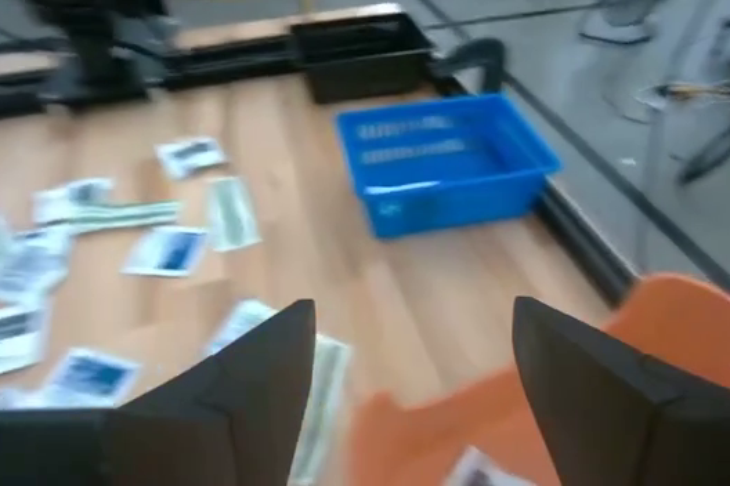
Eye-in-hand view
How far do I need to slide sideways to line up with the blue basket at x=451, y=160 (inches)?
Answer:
About 2.4 inches right, I think.
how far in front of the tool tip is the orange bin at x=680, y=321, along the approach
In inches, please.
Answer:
4.2 inches along the approach axis.
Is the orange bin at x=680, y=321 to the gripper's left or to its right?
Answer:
It's right for the orange bin at x=680, y=321.
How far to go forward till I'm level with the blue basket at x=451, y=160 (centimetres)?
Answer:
32.2 centimetres ahead.
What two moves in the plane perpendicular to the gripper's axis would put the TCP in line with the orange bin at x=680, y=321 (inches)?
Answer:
The gripper should go 5.9 inches right and 2.6 inches down.
